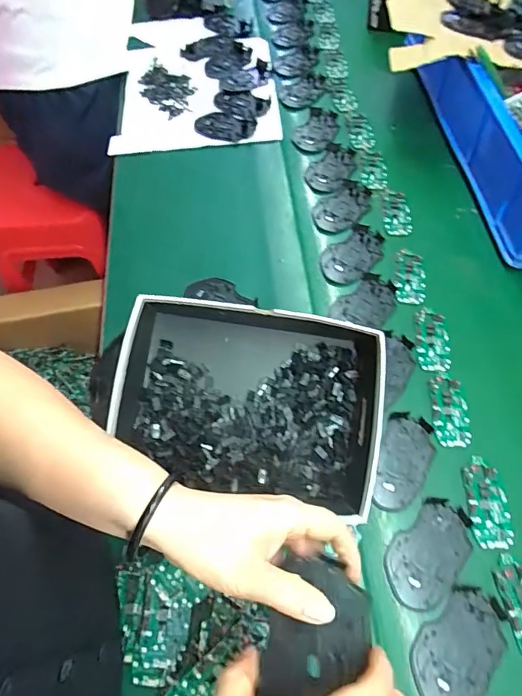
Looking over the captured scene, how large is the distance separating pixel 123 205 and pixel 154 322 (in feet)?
1.192

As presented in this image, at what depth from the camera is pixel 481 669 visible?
41.9cm

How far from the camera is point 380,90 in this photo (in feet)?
3.249

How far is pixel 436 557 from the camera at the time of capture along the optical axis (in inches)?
18.47

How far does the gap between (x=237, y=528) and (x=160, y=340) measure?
10.84 inches

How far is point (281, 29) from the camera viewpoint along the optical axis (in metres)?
0.974

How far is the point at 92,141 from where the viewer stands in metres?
0.834

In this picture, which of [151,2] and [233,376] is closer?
[233,376]

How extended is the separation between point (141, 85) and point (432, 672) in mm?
1039

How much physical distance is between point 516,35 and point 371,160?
10.96 inches

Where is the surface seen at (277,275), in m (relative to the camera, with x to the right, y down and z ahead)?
(0.029, -0.111, 0.671)

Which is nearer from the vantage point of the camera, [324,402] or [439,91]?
[324,402]

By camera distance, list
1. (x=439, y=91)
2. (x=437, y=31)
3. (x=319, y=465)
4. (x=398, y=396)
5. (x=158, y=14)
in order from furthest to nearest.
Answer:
(x=158, y=14) > (x=439, y=91) > (x=437, y=31) > (x=398, y=396) > (x=319, y=465)

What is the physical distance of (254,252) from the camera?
0.702 meters

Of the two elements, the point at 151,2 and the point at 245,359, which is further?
the point at 151,2

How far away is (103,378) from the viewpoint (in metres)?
0.588

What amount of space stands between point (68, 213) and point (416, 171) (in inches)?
31.60

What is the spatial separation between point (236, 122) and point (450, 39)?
1.258 ft

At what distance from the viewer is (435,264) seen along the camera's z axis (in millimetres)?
678

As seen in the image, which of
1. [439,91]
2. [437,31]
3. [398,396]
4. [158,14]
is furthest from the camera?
[158,14]

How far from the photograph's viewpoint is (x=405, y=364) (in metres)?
0.580

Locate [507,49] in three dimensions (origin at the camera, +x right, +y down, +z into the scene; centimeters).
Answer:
(38.0, -46.0, 63.2)

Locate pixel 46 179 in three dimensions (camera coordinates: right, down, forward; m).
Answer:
(-0.456, -0.365, 1.003)
